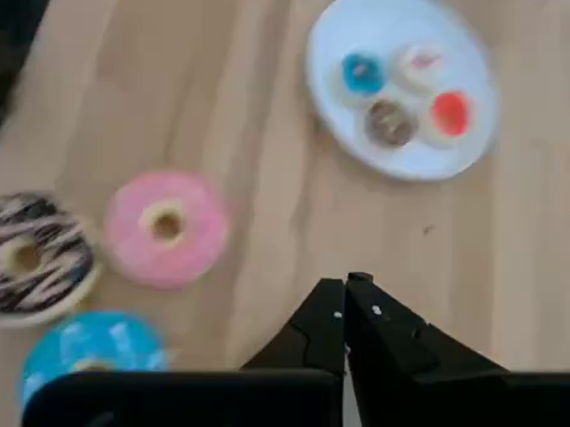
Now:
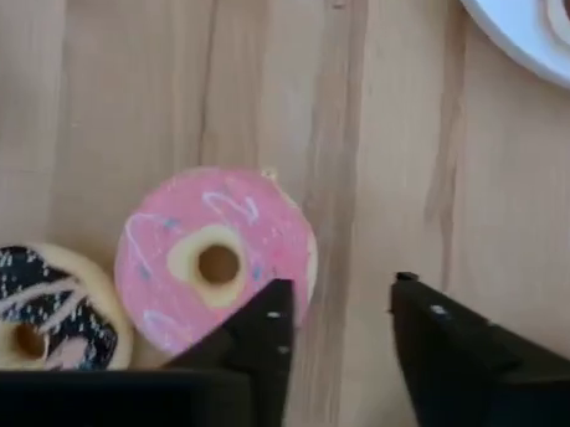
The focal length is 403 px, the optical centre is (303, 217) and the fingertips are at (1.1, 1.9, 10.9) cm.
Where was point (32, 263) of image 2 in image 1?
[50, 205]
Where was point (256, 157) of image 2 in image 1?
[199, 174]
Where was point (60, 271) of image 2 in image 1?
[67, 212]
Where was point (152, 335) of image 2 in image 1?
[122, 258]
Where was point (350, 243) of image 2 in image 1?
[248, 227]
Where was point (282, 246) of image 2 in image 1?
[210, 217]
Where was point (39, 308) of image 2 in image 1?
[49, 231]
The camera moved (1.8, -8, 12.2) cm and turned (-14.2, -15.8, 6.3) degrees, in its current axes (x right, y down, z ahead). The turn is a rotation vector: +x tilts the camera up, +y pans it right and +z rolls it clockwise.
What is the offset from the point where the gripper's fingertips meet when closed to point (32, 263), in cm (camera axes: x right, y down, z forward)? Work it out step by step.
In image 1: (50, 205)
Lens distortion: small
Without the rotation = (50, 205) rotated by (14.2, 15.8, -6.3) degrees = (175, 130)
Shift in x = 175 - 32 = 143 px
Pixels from centre = 175 - 303 = -128 px
Depth = (focal length · move right - pixels from centre · move ahead) / shift = (403 · 1.8 - (-128) · 12.2) / 143 = (725.4 - (-1561.6)) / 143 = 2287 / 143 = 16.0 cm
Right of the camera = (x - centre x) · depth / focal length = (32 - 303) · 16.0 / 403 = -10.8 cm
Down from the camera = (y - centre y) · depth / focal length = (263 - 217) · 16.0 / 403 = 1.8 cm
From the fingertips = (right, down, depth) - fingertips = (-10.8, 1.8, 16.0) - (1.1, 1.9, 10.9) = (-11.9, -0.1, 5.1) cm
Would closing now pinch that exact spot? no
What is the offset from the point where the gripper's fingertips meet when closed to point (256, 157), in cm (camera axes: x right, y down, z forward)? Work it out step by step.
In image 1: (199, 174)
Lens distortion: small
Without the rotation = (199, 174) rotated by (14.2, 15.8, -6.3) degrees = (300, 77)
Shift in y = 77 - 157 = -80 px
Pixels from centre = 77 - 217 = -140 px
Depth = (focal length · move down - pixels from centre · move ahead) / shift = (403 · (-8) - (-140) · 12.2) / (-80) = (-3224 - (-1708)) / (-80) = -1516 / (-80) = 18.9 cm
Right of the camera = (x - centre x) · depth / focal length = (256 - 303) · 18.9 / 403 = -2.2 cm
Down from the camera = (y - centre y) · depth / focal length = (157 - 217) · 18.9 / 403 = -2.8 cm
From the fingertips = (right, down, depth) - fingertips = (-2.2, -2.8, 18.9) - (1.1, 1.9, 10.9) = (-3.3, -4.7, 8.0) cm
Would closing now pinch that exact spot? no
